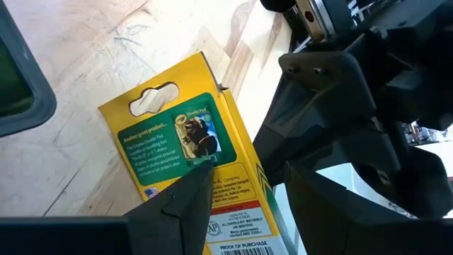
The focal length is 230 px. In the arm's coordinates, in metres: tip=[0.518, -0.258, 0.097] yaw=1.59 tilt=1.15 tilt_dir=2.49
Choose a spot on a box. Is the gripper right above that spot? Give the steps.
Box: at (175, 123)
Where the gripper would land: (160, 186)
Gap right in the picture ~ -0.027 m, after correcting for the viewing angle (in raw pixels, the point is right of the landing spot)
Gap up in the picture ~ 0.022 m
Picture right, in the arm's axes = (cos(yaw), sin(yaw)) = (cos(1.59), sin(1.59)) = (-0.019, 1.000)
Picture up, in the arm's axes = (-sin(yaw), cos(yaw)) = (-1.000, -0.019)
Move = gap right * picture right + gap up * picture up = -0.027 * (-0.019, 1.000) + 0.022 * (-1.000, -0.019) = (-0.021, -0.027) m
New position = tip + move = (0.518, -0.258) + (-0.021, -0.027) = (0.497, -0.285) m
Distance to move = sqrt((-0.021)**2 + (-0.027)**2) = 0.034 m
Lined up (within 0.02 m)? 0.034 >= 0.02, so no
